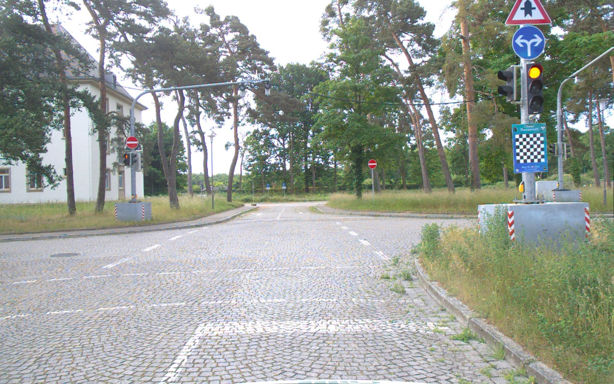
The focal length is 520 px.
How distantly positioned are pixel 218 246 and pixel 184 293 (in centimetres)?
717

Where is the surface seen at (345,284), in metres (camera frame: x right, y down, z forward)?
(0.55, 1.49, 8.51)

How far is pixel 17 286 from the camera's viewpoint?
9747 millimetres

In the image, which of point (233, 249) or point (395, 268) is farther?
point (233, 249)

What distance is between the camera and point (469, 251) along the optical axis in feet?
24.5

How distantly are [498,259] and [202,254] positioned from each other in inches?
325

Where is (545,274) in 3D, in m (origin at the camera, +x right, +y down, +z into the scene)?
(2.64, 0.92, 5.84)

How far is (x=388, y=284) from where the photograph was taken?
8.47m

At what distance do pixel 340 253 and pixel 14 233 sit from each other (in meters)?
15.6

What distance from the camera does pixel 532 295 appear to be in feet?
18.4

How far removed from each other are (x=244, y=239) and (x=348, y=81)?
86.3 feet

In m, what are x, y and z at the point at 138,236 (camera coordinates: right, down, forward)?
(-6.61, 1.75, 19.72)

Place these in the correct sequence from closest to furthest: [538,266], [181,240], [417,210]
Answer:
1. [538,266]
2. [181,240]
3. [417,210]

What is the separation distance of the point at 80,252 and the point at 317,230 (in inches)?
327

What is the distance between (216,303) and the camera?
7290 millimetres

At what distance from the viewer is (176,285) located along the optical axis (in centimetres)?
874

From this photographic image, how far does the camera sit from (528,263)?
618cm

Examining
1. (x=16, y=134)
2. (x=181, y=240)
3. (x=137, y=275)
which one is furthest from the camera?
(x=16, y=134)

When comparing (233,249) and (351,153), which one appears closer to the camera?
(233,249)

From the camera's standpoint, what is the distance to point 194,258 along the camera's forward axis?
485 inches

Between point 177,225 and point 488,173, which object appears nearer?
point 177,225

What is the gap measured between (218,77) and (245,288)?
25010 millimetres

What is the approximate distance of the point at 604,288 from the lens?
16.7ft
